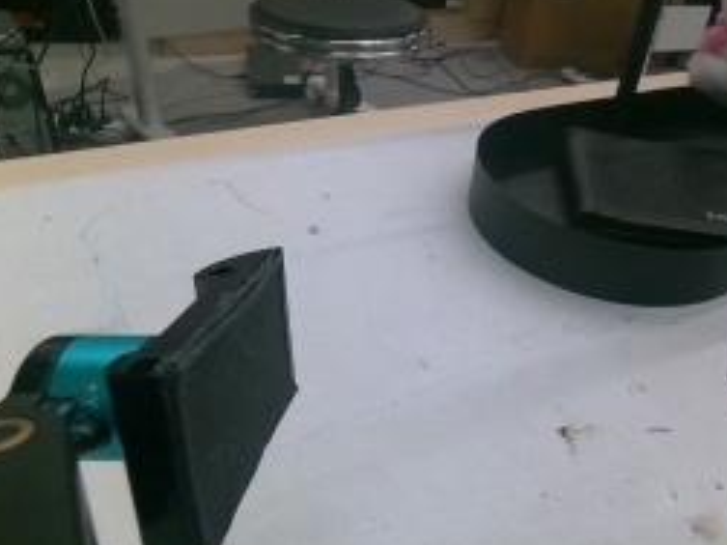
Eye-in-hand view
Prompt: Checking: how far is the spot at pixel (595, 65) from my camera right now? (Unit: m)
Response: approximately 2.495m

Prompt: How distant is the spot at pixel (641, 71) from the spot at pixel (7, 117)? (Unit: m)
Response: approximately 1.372m

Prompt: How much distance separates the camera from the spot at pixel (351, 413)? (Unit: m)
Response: approximately 0.211m

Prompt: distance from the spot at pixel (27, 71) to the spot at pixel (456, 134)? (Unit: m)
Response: approximately 1.234m

